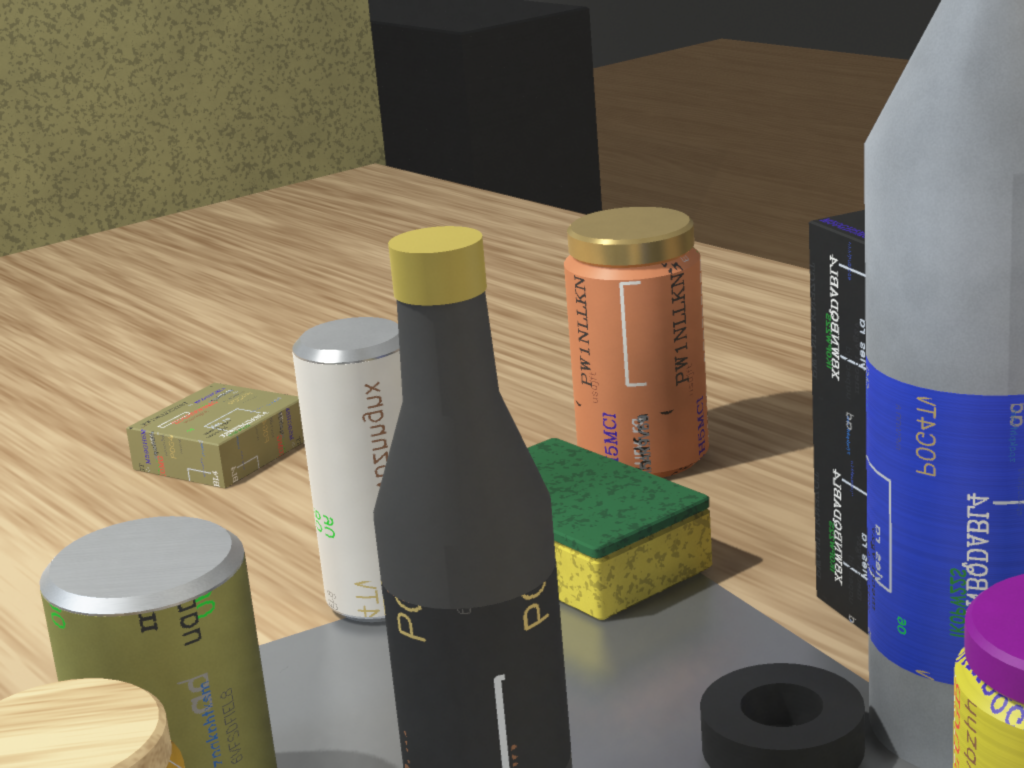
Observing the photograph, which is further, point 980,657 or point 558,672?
point 558,672

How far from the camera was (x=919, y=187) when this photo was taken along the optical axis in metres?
0.573

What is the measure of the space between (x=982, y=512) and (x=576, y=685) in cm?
20.5

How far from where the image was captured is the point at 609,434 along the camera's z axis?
912 mm

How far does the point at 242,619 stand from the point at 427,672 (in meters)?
0.089

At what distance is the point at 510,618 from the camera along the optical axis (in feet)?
1.846

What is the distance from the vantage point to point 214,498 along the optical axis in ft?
3.100

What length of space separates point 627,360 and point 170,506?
0.263 m

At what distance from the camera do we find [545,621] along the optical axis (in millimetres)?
575

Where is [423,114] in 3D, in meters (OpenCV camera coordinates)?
(-0.164, -0.499, 3.183)

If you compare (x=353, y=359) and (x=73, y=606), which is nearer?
(x=73, y=606)

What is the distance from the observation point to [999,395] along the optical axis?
0.585 meters

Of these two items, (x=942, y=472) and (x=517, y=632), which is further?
(x=942, y=472)

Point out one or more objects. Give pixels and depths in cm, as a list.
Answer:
- sponge (619, 529): 78.0 cm
- box (216, 435): 95.9 cm

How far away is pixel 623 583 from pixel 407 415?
0.827 ft

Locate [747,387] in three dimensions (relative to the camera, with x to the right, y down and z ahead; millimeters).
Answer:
(142, 2, 1036)

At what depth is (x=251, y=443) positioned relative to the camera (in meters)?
0.969

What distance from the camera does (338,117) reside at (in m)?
1.632
